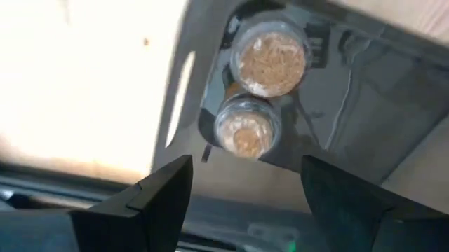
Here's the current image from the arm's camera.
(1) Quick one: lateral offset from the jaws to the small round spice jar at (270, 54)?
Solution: 9 millimetres right
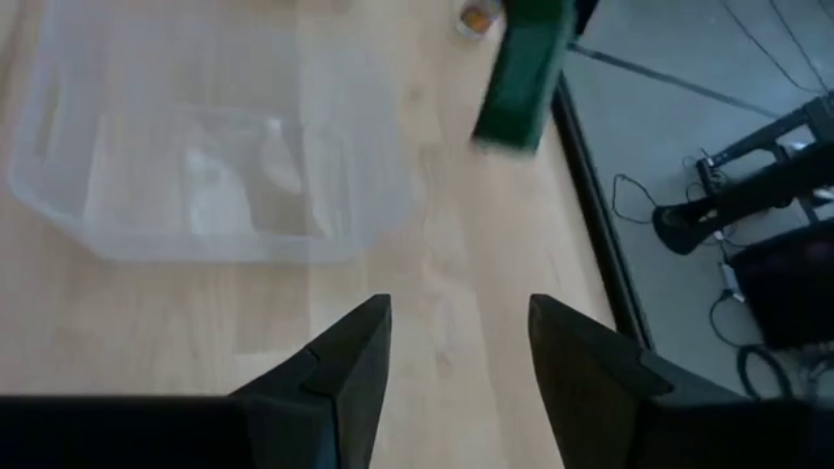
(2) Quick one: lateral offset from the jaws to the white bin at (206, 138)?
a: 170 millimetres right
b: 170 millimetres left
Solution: b
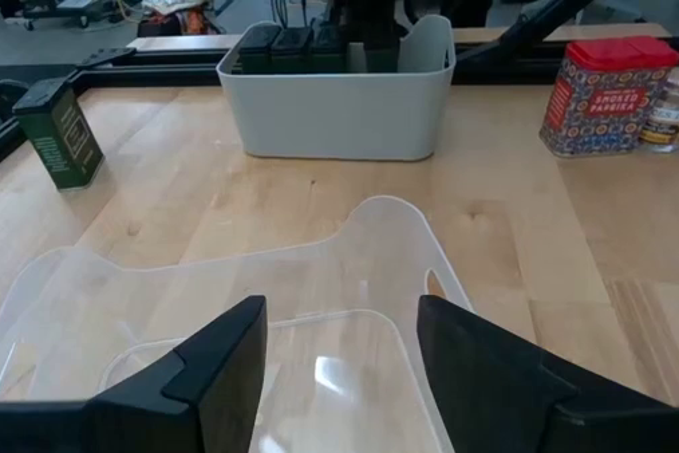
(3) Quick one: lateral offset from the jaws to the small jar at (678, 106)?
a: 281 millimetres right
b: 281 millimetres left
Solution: a
